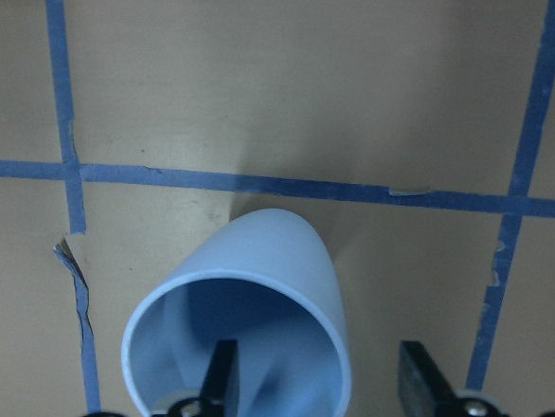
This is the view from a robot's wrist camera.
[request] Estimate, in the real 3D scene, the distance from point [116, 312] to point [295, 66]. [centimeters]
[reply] 18.4
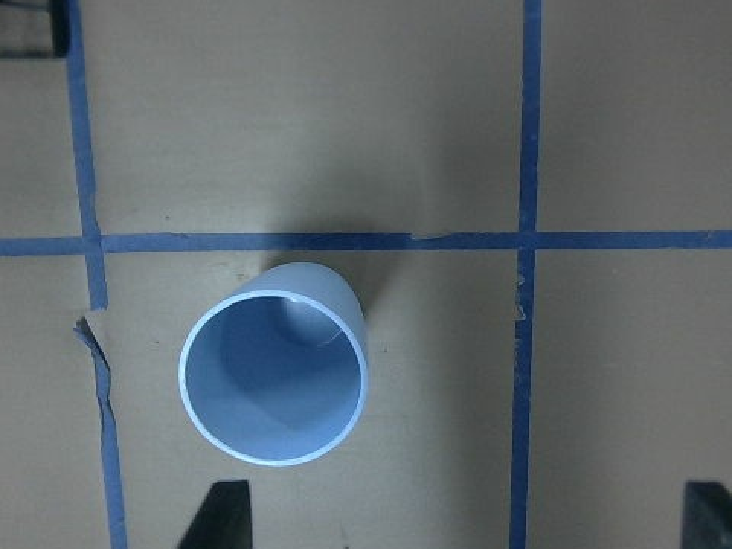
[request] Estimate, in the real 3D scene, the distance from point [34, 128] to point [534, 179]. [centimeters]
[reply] 23.4
